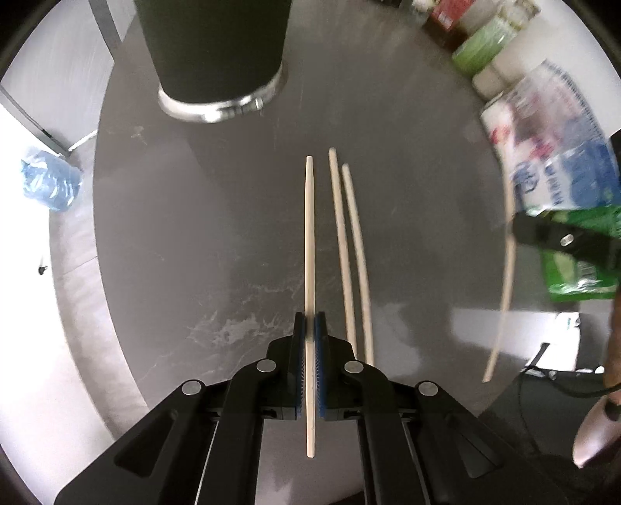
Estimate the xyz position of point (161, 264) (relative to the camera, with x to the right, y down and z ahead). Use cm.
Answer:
(-10.1, 0.3, 13.8)

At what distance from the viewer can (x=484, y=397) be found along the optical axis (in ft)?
0.602

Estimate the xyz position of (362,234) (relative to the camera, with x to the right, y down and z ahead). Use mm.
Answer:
(36, -18, 167)

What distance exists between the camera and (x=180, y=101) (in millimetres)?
139

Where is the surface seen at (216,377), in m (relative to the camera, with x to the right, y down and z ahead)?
(-0.064, 0.078, 0.138)

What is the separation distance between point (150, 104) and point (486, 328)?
0.384 meters

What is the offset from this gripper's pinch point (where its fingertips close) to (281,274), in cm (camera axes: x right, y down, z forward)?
(-1.9, -2.6, 2.3)

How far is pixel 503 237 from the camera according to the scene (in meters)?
0.206

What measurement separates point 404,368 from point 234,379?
5.62 inches

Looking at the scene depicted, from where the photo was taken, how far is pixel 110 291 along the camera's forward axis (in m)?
0.127

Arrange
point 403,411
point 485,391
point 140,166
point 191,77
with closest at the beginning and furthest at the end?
point 403,411 < point 191,77 < point 140,166 < point 485,391

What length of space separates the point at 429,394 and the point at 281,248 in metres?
0.121

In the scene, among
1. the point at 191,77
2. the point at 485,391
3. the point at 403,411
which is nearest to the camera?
the point at 403,411

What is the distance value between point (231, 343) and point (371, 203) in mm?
139

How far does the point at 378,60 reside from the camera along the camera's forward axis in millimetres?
198

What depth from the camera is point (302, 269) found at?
0.157 m

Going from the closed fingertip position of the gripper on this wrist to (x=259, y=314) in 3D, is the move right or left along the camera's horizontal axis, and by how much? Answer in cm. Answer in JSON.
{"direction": "left", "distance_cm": 3.3}

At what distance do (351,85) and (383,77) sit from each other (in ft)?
0.163

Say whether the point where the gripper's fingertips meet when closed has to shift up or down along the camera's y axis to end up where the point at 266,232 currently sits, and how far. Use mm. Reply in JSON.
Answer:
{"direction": "up", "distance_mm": 53}

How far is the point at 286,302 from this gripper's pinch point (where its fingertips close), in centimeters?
2.8

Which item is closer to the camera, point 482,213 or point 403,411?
point 403,411

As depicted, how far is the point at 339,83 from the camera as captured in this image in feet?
0.593

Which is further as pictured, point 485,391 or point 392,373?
point 485,391

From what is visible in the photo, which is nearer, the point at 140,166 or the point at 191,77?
the point at 191,77

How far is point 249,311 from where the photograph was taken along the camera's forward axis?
0.147 meters

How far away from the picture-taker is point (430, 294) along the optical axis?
175 millimetres

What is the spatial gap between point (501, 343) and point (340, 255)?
0.705 ft
